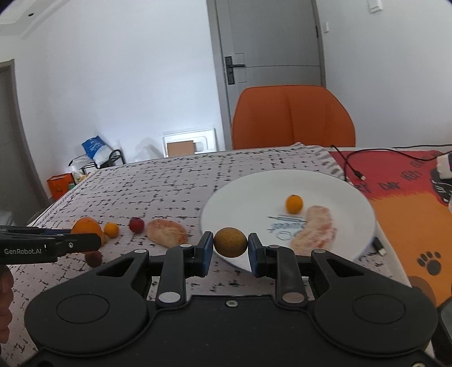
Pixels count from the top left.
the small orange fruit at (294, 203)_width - 1.0 inches.
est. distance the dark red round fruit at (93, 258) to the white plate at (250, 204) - 9.1 inches.
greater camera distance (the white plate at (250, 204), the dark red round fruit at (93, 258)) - The white plate.
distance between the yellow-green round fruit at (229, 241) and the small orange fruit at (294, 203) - 6.8 inches.
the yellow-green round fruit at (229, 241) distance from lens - 4.9 inches.
